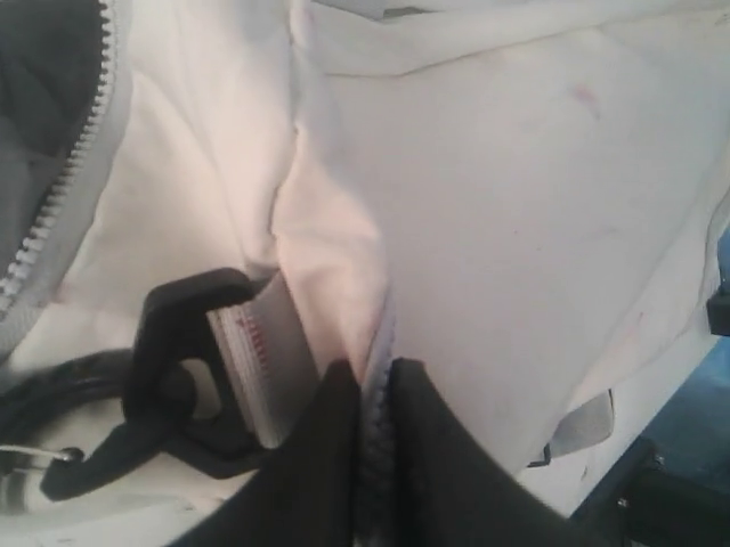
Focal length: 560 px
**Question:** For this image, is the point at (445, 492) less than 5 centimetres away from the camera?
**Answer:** No.

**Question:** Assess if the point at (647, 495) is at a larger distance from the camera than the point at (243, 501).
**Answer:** Yes.

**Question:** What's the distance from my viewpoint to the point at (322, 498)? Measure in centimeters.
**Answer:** 7.0 centimetres.

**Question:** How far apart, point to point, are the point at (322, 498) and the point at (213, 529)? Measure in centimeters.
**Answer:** 1.4 centimetres.

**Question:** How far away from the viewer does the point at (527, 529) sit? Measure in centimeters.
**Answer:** 6.3 centimetres.

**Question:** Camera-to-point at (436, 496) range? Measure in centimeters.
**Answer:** 7.0 centimetres.

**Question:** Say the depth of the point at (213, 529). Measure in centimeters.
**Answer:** 6.3 centimetres.

